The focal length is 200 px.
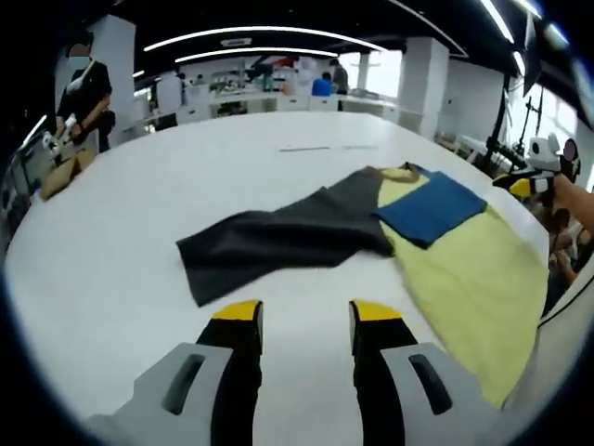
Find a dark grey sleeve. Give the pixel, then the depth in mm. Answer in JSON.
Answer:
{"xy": [278, 243], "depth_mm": 200}

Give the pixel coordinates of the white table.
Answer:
(112, 232)

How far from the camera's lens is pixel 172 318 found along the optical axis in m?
0.135

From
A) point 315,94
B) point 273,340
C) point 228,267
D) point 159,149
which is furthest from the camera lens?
point 315,94

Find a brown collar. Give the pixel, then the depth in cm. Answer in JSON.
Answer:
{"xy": [400, 176], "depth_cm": 35.9}

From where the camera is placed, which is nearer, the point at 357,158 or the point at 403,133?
the point at 357,158

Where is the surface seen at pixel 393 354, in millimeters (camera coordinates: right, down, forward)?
(33, 51, 55)

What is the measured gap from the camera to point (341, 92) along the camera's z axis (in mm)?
3396

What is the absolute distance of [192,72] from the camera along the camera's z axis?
379.1 centimetres

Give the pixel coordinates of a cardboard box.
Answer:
(60, 172)

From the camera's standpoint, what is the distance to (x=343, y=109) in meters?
3.116

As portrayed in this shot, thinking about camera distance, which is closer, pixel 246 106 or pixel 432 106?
pixel 432 106

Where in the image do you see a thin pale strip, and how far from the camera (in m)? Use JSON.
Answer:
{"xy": [358, 147], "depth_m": 0.494}

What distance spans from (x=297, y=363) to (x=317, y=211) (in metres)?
0.184

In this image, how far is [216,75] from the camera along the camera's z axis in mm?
4178

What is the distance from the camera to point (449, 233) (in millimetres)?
237

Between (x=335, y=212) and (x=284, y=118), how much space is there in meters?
0.658

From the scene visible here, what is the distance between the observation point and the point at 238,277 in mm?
174

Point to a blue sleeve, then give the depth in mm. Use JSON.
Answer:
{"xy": [431, 206], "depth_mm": 286}

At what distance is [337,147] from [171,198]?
39.6cm

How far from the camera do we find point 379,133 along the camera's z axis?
660 millimetres

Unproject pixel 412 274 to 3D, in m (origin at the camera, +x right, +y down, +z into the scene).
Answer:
(0.114, 0.060, 0.183)

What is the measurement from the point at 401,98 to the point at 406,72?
664 millimetres
